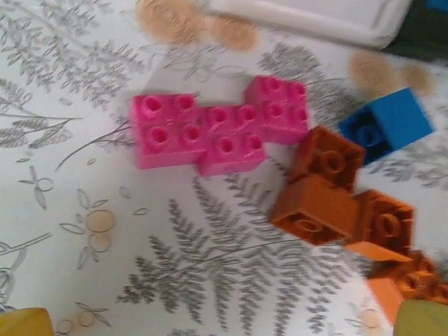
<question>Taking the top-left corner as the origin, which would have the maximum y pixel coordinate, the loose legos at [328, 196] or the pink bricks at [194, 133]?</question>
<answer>the loose legos</answer>
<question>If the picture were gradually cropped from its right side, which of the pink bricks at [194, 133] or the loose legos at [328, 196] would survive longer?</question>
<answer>the pink bricks</answer>
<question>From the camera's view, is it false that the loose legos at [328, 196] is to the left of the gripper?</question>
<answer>yes</answer>
